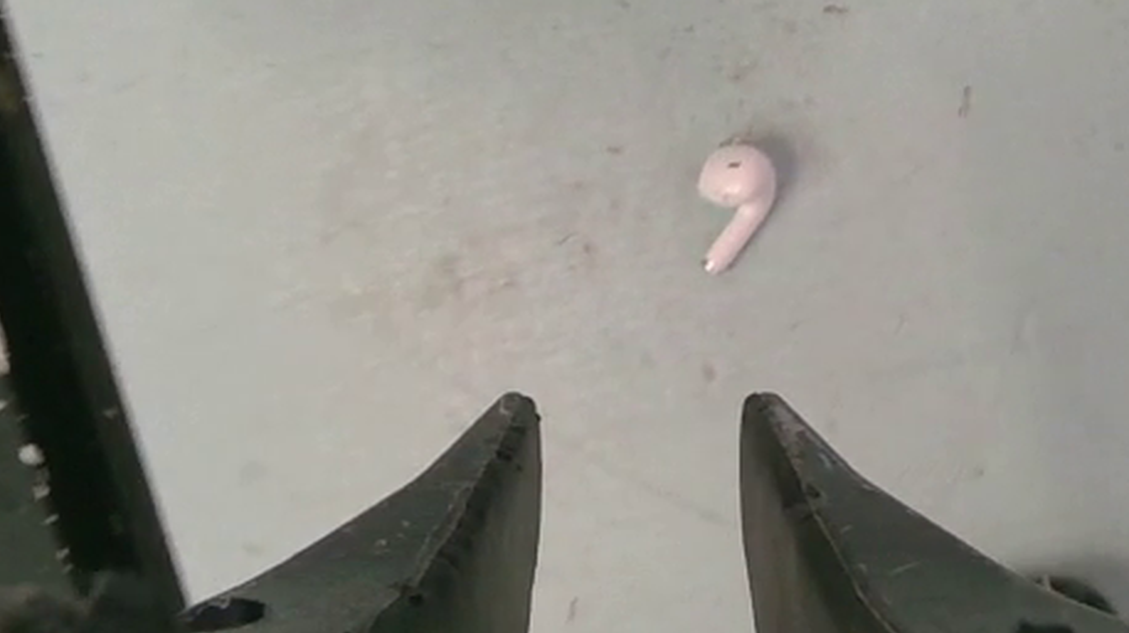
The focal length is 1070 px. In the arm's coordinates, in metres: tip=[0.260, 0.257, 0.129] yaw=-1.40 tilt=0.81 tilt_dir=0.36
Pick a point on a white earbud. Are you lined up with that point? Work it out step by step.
White earbud: pixel (735, 181)
Where the gripper would land, going straight down: (735, 315)
Offset right in the image ≈ 0.002 m
Offset up in the image ≈ 0.033 m
Image right, in the arm's axes = (cos(yaw), sin(yaw)) = (cos(-1.40), sin(-1.40)) = (0.170, -0.985)
Image up, in the arm's axes = (-sin(yaw), cos(yaw)) = (0.985, 0.170)
Move = offset right × image right + offset up × image up = 0.002 × (0.170, -0.985) + 0.033 × (0.985, 0.170) = (0.033, 0.004) m
Target = tip + move = (0.260, 0.257) + (0.033, 0.004) = (0.293, 0.261) m
Distance to move = √(0.033² + 0.004²) = 0.033 m
Lined up (within 0.02 m)? 0.033 ≥ 0.02, so no
